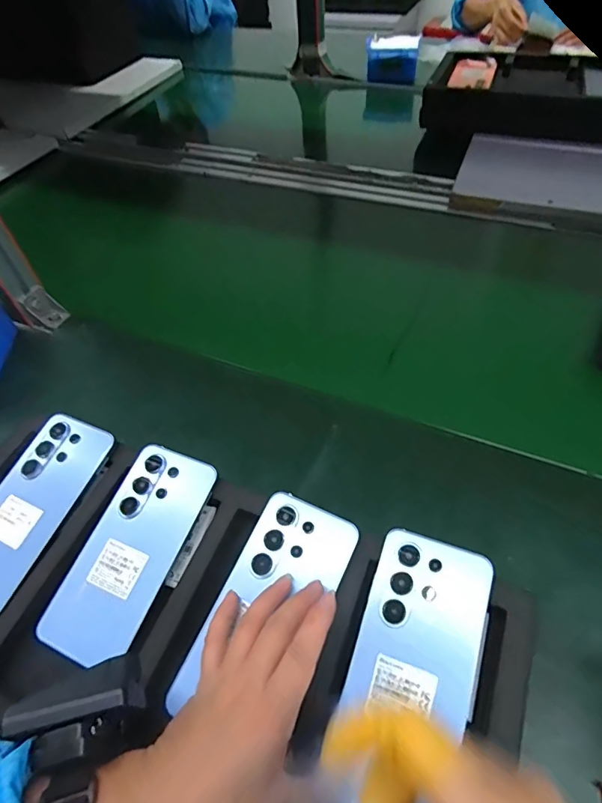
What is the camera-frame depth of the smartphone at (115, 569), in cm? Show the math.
Edges: (188, 457), (70, 660)
Actual size across the line of sight ≈ 19.1 cm
Size in pixels = √((188 − 70)² + (660 − 457)²) = 235 px
Focal length ≈ 460 px
Distance = focal length × actual size ÷ size in pixels = 460 × 19.1 ÷ 235 = 37.4 cm
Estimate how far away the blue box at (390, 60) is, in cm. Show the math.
Edges: (366, 55), (418, 55)
Actual size across the line of sight ≈ 12.2 cm
Size in pixels = 418 − 366 = 52 px
Distance = focal length × actual size ÷ size in pixels = 460 × 12.2 ÷ 52 = 107.9 cm
